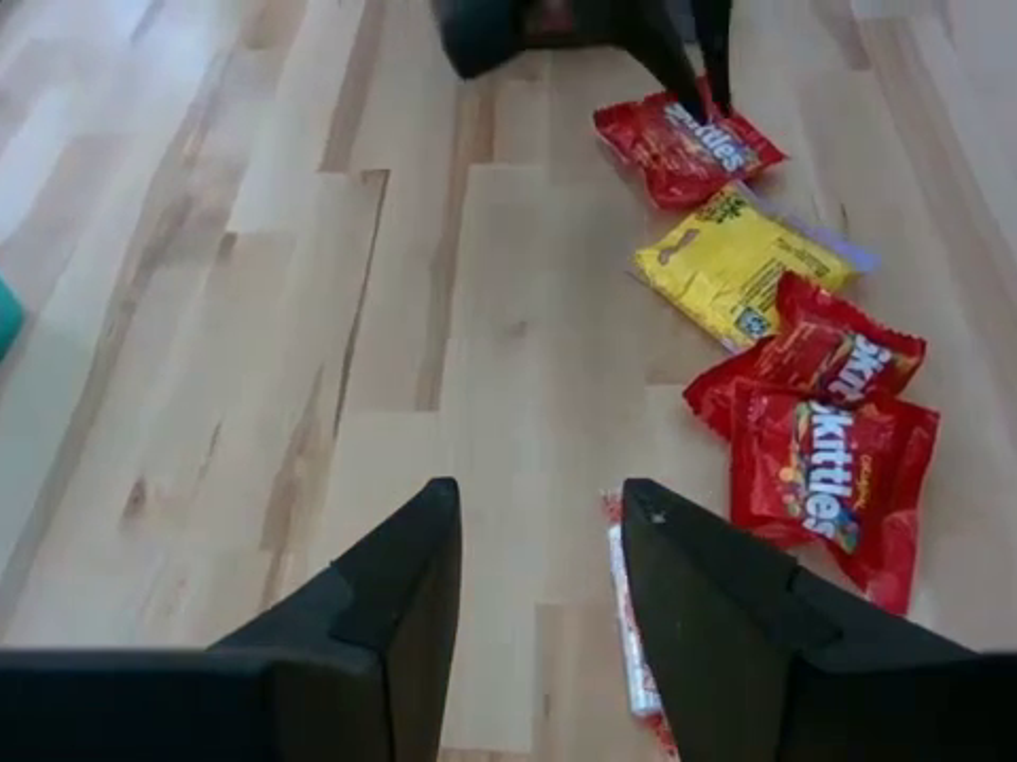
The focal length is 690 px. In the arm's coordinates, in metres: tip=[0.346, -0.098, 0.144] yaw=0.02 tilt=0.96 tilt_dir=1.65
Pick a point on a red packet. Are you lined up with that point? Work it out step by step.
Red packet: at (829, 462)
Spot straight below the gripper: (553, 692)
Gap right in the picture ≈ 0.101 m
Gap up in the picture ≈ 0.069 m
Picture right, in the arm's axes = (cos(yaw), sin(yaw)) = (cos(0.02), sin(0.02)) = (1.000, 0.020)
Picture up, in the arm's axes = (-sin(yaw), cos(yaw)) = (-0.020, 1.000)
Move = gap right * picture right + gap up * picture up = 0.101 * (1.000, 0.020) + 0.069 * (-0.020, 1.000) = (0.100, 0.071) m
Target = tip + move = (0.346, -0.098) + (0.100, 0.071) = (0.446, -0.027) m
Length of the move = sqrt(0.100^2 + 0.071^2) = 0.123 m
Lined up (within 0.02 m)? 0.123 >= 0.02, so no
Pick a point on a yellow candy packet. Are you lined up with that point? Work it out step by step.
Yellow candy packet: at (717, 263)
Spot straight below the gripper: (553, 692)
Gap right in the picture ≈ 0.081 m
Gap up in the picture ≈ 0.167 m
Picture right, in the arm's axes = (cos(yaw), sin(yaw)) = (cos(0.02), sin(0.02)) = (1.000, 0.020)
Picture up, in the arm's axes = (-sin(yaw), cos(yaw)) = (-0.020, 1.000)
Move = gap right * picture right + gap up * picture up = 0.081 * (1.000, 0.020) + 0.167 * (-0.020, 1.000) = (0.078, 0.169) m
Target = tip + move = (0.346, -0.098) + (0.078, 0.169) = (0.424, 0.071) m
Length of the move = sqrt(0.078^2 + 0.169^2) = 0.186 m
Lined up (within 0.02 m)? 0.186 >= 0.02, so no
